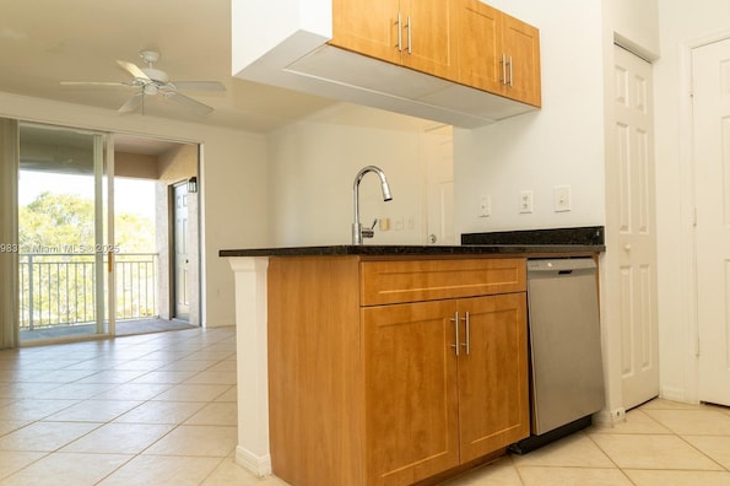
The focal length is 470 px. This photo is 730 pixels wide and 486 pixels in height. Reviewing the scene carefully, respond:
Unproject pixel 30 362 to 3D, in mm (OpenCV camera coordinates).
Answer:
(-2806, 1002, 3874)

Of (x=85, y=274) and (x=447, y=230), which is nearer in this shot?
(x=447, y=230)

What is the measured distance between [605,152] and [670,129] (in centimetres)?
67

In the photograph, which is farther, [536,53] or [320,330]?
[536,53]

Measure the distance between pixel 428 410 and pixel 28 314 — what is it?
5.04 m

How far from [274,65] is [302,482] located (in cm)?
155

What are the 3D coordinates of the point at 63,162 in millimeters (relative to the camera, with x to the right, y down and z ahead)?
(-3204, -852, 4944)

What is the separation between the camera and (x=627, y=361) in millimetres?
2439

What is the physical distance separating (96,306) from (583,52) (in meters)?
5.21

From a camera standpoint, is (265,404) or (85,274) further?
(85,274)

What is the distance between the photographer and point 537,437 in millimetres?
1954

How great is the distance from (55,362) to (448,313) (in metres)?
3.73

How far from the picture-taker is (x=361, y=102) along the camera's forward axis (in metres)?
2.31

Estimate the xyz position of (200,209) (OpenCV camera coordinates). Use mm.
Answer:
(-2090, -428, 5949)

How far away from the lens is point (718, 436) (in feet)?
6.89

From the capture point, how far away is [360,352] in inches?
53.8

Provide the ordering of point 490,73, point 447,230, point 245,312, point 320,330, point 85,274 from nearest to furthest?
1. point 320,330
2. point 245,312
3. point 490,73
4. point 447,230
5. point 85,274

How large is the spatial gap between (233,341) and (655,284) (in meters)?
3.69

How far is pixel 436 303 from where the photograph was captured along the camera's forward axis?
5.12 feet

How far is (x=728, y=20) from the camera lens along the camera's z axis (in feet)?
8.08

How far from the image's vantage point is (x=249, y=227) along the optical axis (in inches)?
246

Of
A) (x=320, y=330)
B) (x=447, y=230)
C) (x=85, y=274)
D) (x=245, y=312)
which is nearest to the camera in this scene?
(x=320, y=330)

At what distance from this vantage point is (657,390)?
265cm
